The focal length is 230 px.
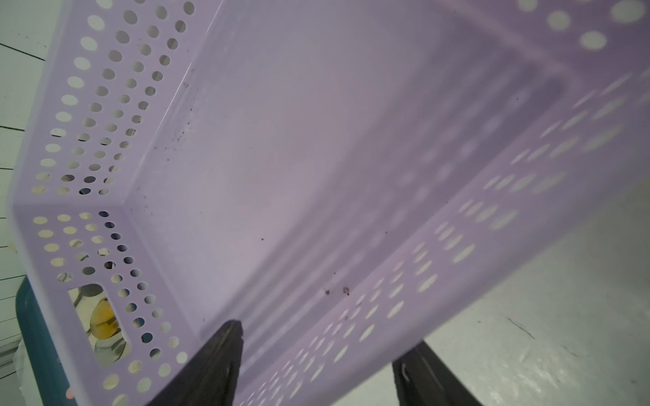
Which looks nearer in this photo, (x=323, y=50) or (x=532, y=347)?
(x=532, y=347)

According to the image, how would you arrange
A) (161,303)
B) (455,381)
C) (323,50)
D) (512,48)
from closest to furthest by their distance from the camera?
(455,381)
(512,48)
(323,50)
(161,303)

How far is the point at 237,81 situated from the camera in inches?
7.44

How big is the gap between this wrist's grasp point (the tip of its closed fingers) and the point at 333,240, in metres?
0.07

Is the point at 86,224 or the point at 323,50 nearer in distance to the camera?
the point at 323,50

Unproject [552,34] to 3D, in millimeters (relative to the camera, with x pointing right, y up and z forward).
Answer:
(116, 77, 112)

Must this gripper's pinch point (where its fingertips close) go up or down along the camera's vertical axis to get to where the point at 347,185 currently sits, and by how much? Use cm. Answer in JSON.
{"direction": "up", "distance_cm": 6.2}

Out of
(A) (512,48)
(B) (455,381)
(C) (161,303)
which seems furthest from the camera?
(C) (161,303)

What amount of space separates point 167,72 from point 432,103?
215mm

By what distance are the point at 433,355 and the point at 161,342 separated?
0.693 ft

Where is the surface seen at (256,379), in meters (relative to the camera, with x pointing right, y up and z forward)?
(-0.050, -0.137, 0.189)

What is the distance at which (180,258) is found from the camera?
0.22 meters

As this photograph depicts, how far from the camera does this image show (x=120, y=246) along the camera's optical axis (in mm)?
224

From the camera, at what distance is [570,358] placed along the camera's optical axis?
11.4cm

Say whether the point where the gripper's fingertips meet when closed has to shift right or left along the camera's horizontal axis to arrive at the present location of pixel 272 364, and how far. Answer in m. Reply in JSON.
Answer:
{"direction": "left", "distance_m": 0.035}

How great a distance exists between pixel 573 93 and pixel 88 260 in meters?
0.35

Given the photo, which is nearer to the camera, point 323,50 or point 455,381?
point 455,381

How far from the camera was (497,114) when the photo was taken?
122 mm

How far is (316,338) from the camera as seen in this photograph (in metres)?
0.16

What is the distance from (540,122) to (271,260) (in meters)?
0.18

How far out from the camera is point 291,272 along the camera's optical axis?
0.17 metres

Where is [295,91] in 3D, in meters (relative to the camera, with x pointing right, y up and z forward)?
(-0.015, 0.077, 0.169)

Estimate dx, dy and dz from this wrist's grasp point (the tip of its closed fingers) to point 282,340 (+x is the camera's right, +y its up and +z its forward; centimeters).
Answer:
(-2.7, -5.0, 8.3)

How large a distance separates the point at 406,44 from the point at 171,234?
0.812ft

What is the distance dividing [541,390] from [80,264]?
0.33 metres

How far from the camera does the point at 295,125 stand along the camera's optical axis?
0.556 feet

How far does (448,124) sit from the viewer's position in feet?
0.43
